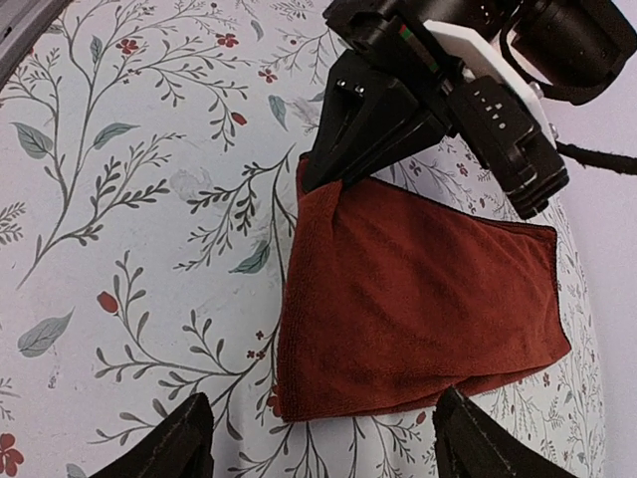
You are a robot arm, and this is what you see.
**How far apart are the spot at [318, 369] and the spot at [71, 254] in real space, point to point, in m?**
Approximately 0.129 meters.

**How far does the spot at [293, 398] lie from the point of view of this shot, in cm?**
It's 14.5 centimeters away.

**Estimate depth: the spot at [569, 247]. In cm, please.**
Estimated at 43.3 centimeters.

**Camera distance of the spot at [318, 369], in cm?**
About 15.6 centimeters from the camera.

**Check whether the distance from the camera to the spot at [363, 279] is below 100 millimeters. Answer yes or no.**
No.

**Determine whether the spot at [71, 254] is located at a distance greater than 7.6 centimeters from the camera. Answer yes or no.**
Yes.

